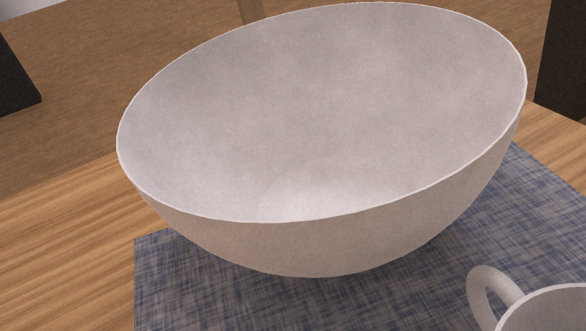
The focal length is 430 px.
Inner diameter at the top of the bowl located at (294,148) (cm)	25.3 cm
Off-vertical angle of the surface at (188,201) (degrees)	33°
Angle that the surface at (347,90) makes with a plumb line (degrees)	34°
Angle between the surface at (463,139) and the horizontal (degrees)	56°
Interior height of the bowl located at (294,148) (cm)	11.8 cm
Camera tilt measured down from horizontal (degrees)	38°
